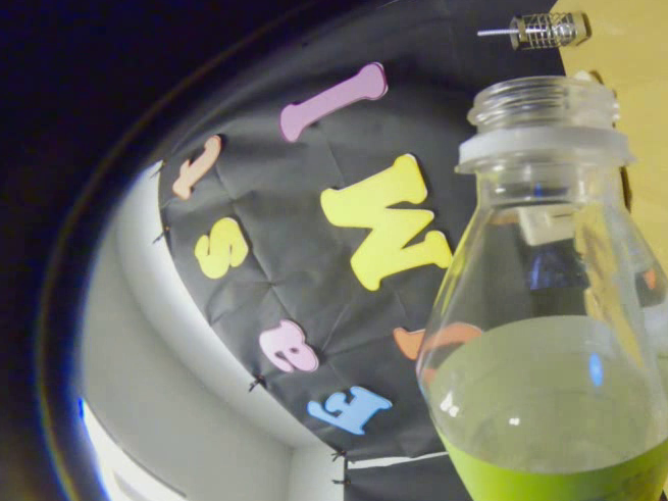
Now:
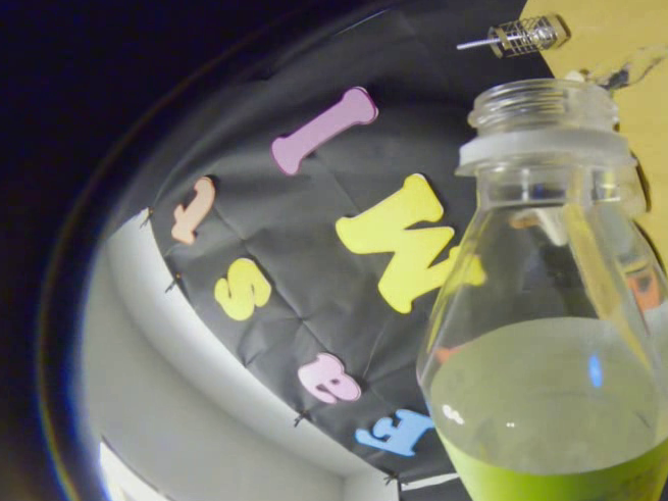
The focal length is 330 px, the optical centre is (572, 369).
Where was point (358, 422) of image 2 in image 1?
[311, 394]
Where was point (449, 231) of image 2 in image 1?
[429, 214]
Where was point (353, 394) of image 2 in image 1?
[310, 365]
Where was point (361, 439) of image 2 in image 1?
[313, 411]
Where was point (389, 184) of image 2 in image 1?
[380, 161]
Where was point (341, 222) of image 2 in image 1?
[326, 193]
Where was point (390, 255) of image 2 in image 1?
[367, 231]
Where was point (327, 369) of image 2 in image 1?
[288, 337]
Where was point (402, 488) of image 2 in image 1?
[348, 466]
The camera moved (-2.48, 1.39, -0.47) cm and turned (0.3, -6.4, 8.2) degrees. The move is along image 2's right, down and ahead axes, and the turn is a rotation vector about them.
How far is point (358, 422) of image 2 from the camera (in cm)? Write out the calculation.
Same point in image 1: (311, 394)
Lens distortion: too large to triangulate
Depth ~ 109.2 cm
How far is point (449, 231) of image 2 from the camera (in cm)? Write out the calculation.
Same point in image 1: (429, 214)
Lens distortion: too large to triangulate
Depth ~ 66.2 cm
